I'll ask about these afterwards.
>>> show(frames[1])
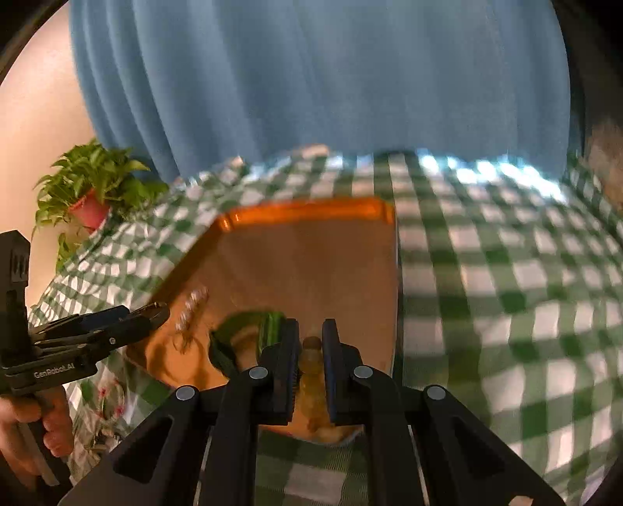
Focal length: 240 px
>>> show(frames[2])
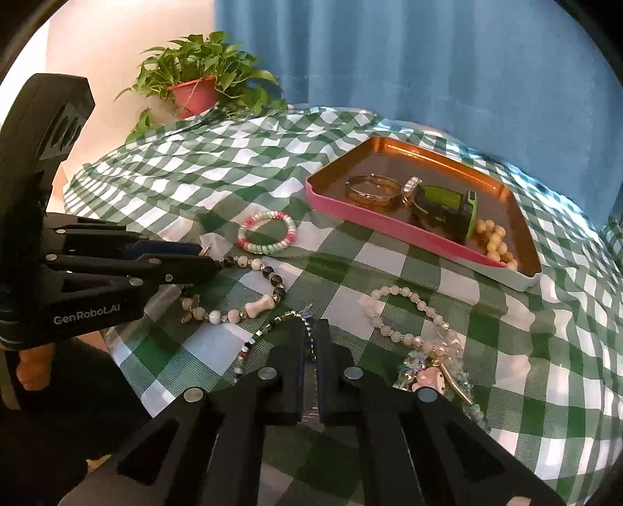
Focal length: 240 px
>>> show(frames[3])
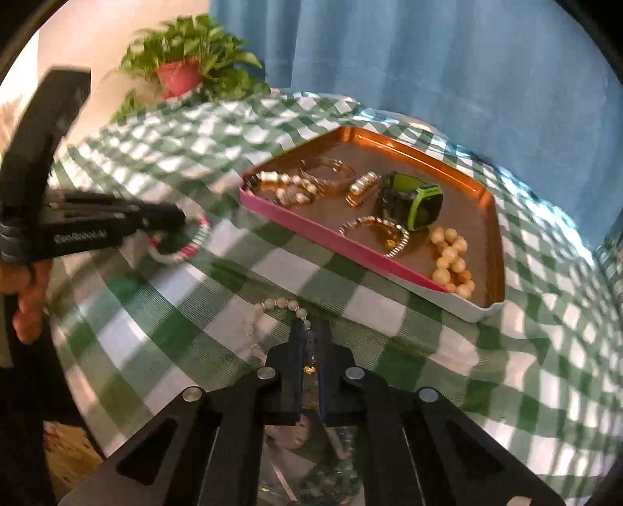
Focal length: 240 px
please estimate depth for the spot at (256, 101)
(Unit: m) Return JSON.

{"answer_m": 0.406}

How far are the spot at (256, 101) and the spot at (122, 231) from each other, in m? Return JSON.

{"answer_m": 0.436}

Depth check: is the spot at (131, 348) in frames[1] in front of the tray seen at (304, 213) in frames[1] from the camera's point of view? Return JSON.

{"answer": true}

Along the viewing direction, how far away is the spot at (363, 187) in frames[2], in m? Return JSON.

{"answer_m": 0.258}

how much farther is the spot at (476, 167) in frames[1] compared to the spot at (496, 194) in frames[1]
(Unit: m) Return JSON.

{"answer_m": 0.068}

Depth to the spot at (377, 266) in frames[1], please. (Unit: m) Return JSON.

{"answer_m": 0.225}

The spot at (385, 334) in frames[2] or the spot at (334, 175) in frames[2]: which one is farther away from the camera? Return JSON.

{"answer": "spot at (334, 175) in frames[2]"}

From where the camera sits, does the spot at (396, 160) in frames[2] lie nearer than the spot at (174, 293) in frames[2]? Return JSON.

{"answer": false}

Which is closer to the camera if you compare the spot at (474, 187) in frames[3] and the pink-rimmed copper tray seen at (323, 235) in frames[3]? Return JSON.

{"answer": "pink-rimmed copper tray seen at (323, 235) in frames[3]"}

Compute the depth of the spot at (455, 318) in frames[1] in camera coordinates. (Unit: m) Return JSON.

{"answer_m": 0.160}

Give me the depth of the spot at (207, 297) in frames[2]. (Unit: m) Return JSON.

{"answer_m": 0.149}

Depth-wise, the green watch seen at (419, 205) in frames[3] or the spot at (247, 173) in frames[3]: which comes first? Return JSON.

{"answer": "green watch seen at (419, 205) in frames[3]"}

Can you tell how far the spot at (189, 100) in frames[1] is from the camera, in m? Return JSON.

{"answer_m": 0.411}

